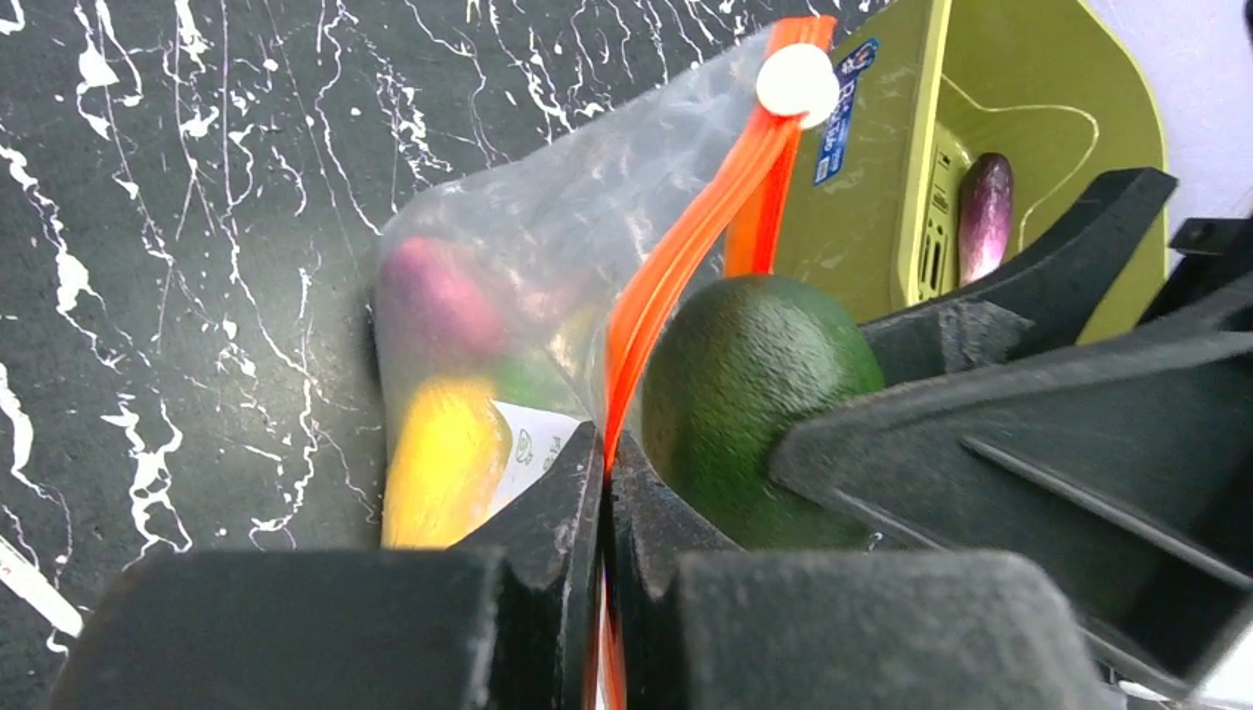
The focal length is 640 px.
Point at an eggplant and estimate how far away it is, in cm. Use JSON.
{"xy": [984, 215], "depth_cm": 57.8}
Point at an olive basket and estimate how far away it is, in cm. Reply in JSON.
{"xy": [1035, 89], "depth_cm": 55.2}
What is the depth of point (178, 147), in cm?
32.6
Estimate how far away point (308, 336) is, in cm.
34.2
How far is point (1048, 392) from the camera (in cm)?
11.6
